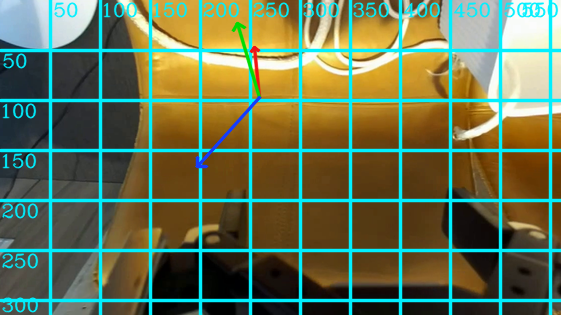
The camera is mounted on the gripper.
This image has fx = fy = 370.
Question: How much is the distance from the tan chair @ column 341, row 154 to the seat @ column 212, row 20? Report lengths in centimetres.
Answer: Measured in 3D, the distance from the tan chair @ column 341, row 154 to the seat @ column 212, row 20 is 22.6 centimeters.

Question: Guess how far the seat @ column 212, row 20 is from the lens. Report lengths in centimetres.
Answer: The camera is separated from the seat @ column 212, row 20 by 44.7 centimeters.

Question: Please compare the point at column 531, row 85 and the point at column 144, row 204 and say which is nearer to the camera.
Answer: Of the point at column 144, row 204 and the point at column 531, row 85, the one nearer the lens is the point at column 531, row 85.

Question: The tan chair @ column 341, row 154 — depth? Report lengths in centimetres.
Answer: The tan chair @ column 341, row 154 lies at roughly 42.6 centimeters from the camera.

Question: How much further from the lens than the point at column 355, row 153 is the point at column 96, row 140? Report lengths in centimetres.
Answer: In this image, the point at column 96, row 140 is behind the point at column 355, row 153 by roughly 110.2 centimeters.

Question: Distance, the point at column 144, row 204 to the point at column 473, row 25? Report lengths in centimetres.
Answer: The distance from the point at column 144, row 204 to the point at column 473, row 25 is 35.8 centimeters.

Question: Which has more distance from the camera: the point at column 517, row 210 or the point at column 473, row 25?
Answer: Out of the point at column 473, row 25 and the point at column 517, row 210, the one further from the camera is the point at column 517, row 210.

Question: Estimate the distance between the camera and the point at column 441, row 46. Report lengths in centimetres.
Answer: Looking through the camera, the point at column 441, row 46 is about 41.9 centimeters away.

